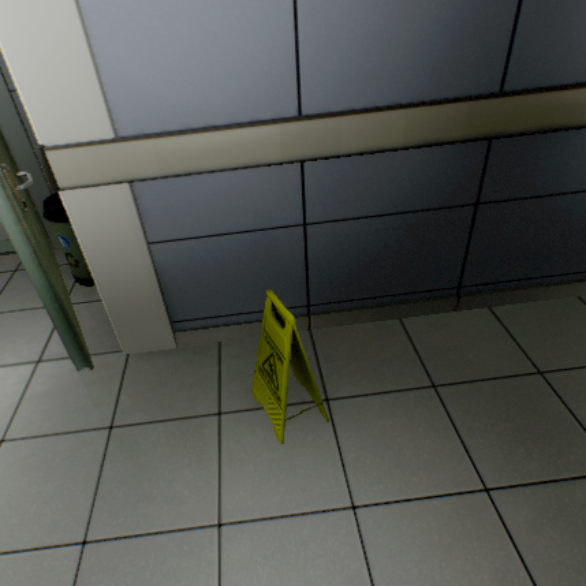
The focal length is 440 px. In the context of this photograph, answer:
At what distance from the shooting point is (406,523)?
1.60 metres

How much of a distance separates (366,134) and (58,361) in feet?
6.41

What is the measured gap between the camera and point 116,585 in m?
1.46

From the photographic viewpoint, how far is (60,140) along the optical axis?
163 cm

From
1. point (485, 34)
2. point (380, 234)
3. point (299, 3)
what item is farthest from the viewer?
point (380, 234)

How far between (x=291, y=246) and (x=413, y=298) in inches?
30.2

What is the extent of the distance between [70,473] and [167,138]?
56.6 inches

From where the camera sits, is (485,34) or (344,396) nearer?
(485,34)

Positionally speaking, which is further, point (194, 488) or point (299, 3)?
point (194, 488)

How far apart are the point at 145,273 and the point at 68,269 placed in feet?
4.43

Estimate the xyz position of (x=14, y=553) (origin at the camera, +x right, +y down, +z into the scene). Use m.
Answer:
(-1.02, 0.95, 1.55)

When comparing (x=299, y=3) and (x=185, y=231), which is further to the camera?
(x=185, y=231)

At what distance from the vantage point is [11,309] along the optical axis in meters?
2.71

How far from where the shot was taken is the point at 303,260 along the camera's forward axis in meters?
2.16

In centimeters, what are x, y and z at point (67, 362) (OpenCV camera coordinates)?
(-123, 38, 231)

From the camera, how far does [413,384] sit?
6.87 ft

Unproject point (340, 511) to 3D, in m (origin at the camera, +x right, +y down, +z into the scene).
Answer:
(0.17, 0.81, 1.64)

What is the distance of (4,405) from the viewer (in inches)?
82.4

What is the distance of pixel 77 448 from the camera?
1.88 metres

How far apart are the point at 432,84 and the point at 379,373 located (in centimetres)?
129

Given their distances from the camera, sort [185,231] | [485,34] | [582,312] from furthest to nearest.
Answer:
[582,312]
[185,231]
[485,34]

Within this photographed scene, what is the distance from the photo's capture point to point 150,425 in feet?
6.46

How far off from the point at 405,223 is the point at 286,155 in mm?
693
